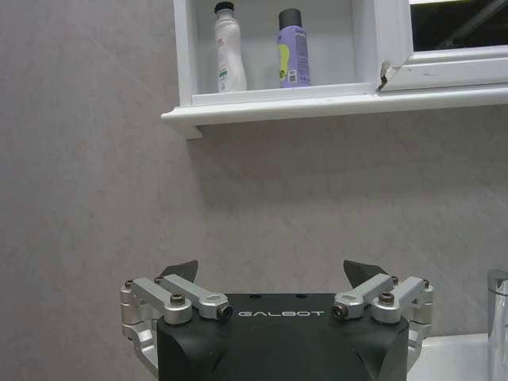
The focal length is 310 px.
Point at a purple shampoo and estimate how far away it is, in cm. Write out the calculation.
Pixel: (291, 49)
Edges: (279, 48), (307, 47)
Size in pixels = √((307 - 279)² + (48 - 47)²) = 28 px
Physical size ≈ 4.2 cm
Distance = focal length × physical size / size in pixels = 310 × 4.2 / 28 = 46.5 cm
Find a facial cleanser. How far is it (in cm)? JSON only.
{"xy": [228, 49], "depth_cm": 46.6}
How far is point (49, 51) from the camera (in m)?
0.553
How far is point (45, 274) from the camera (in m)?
0.549
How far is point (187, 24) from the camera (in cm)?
44.6
